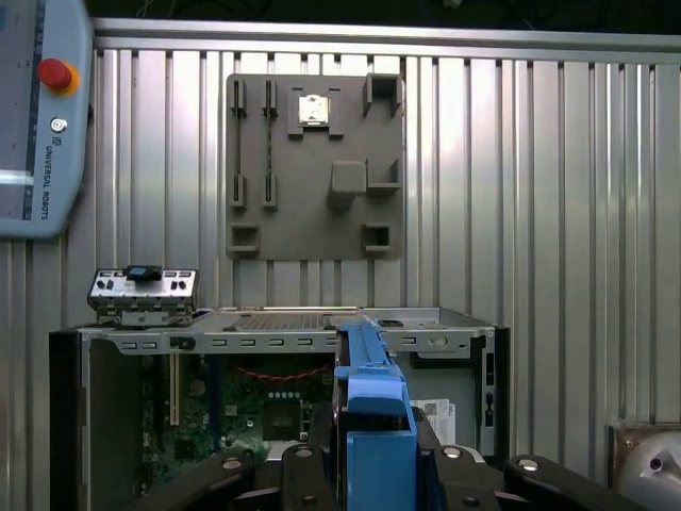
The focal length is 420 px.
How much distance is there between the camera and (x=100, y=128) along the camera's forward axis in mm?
490

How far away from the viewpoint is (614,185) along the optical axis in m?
0.52

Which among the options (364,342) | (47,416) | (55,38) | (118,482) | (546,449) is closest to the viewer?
(364,342)

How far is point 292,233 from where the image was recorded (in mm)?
492

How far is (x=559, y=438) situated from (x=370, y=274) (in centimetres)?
31.3

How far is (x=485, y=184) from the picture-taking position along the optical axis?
20.29 inches

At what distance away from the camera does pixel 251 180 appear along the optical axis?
0.49 meters

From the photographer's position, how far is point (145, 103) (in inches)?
19.41

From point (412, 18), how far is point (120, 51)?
3.668 feet

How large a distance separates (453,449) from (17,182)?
530mm

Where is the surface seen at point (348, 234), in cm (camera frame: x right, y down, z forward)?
(0.9, -3.1, 49.8)

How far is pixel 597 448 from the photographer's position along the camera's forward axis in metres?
0.52

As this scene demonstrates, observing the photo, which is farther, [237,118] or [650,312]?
[650,312]

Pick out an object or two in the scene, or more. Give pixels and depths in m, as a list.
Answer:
- grey parts holder [314,164]: 0.493 m
- disk [372,427]: 0.132 m
- teach pendant [37,118]: 0.454 m

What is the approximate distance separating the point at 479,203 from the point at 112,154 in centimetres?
44.3

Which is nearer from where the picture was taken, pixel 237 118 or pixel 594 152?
pixel 237 118

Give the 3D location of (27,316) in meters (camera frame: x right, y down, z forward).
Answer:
(-0.365, 0.065, 0.484)

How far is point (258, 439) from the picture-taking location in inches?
18.89
